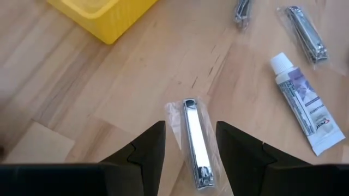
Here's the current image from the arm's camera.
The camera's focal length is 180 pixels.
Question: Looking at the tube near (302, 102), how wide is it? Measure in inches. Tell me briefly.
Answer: To fit around the tube near (302, 102), the fingers should spread 1.1 in.

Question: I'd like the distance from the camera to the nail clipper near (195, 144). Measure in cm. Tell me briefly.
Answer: The estimated depth of the nail clipper near (195, 144) from the camera is 15.1 cm.

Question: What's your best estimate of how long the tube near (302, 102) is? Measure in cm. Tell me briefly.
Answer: The longest measurement of the tube near (302, 102) is around 10.3 cm.

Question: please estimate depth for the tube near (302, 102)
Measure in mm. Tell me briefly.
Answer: Measured from the camera, the tube near (302, 102) is 167 mm away.

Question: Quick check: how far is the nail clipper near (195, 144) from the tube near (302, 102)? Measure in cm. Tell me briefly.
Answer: distance from the nail clipper near (195, 144) to the tube near (302, 102) is roughly 11.1 cm

